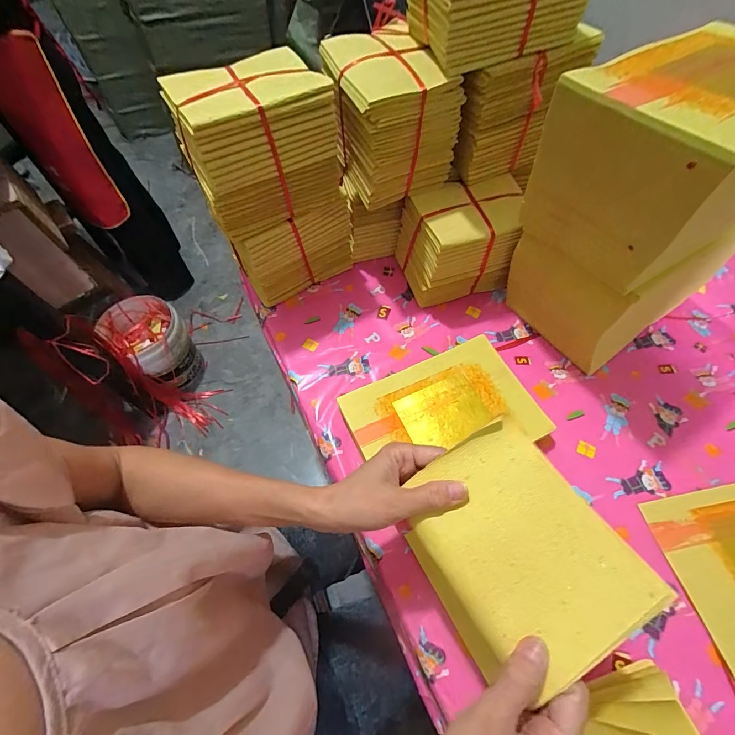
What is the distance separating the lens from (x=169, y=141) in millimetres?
2037

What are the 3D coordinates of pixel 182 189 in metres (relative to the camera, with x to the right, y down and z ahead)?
(-0.954, -0.914, 1.921)

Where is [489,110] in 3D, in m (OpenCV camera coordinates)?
(0.143, -0.303, 0.439)

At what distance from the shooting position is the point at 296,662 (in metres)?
0.339

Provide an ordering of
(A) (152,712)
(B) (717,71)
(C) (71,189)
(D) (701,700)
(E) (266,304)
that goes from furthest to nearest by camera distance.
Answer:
(C) (71,189)
(E) (266,304)
(D) (701,700)
(B) (717,71)
(A) (152,712)

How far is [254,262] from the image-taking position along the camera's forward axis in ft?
1.673

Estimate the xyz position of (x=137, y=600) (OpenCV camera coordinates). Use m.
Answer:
(-0.128, 0.129, 0.207)

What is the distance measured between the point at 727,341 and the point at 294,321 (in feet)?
2.124

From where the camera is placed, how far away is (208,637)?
24.9cm

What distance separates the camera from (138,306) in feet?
4.066

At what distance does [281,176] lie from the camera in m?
0.439

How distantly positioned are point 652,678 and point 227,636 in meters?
0.374

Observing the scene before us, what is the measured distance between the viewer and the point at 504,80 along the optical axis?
0.414 m

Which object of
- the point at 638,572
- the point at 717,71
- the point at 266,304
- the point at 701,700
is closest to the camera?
the point at 638,572

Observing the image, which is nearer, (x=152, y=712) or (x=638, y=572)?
(x=152, y=712)

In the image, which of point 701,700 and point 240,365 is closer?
point 701,700

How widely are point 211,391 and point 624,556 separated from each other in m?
1.337

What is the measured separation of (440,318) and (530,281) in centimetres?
13.8

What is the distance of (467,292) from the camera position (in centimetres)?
58.4

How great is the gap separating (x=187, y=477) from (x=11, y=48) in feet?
4.412

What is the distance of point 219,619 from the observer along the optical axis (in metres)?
0.268

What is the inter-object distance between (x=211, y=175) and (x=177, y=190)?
186.3 cm

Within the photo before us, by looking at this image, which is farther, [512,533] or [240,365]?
[240,365]
